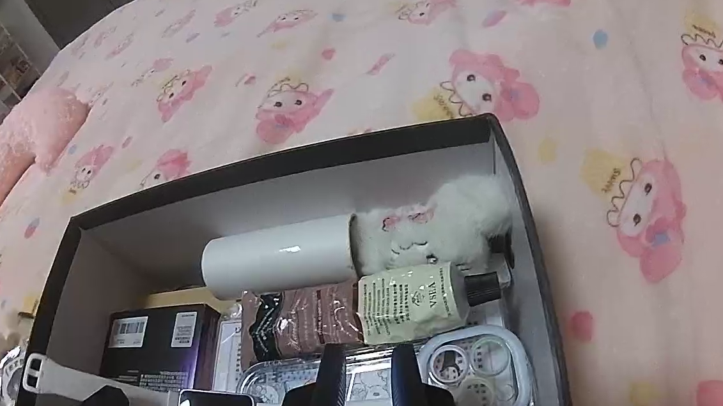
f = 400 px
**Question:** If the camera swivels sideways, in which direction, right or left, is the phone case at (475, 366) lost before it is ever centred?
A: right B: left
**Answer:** B

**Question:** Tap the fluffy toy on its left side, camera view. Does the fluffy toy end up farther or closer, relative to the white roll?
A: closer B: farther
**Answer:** B

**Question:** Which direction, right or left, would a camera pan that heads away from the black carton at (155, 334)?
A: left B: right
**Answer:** B

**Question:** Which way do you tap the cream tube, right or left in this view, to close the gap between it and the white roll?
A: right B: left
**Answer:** B

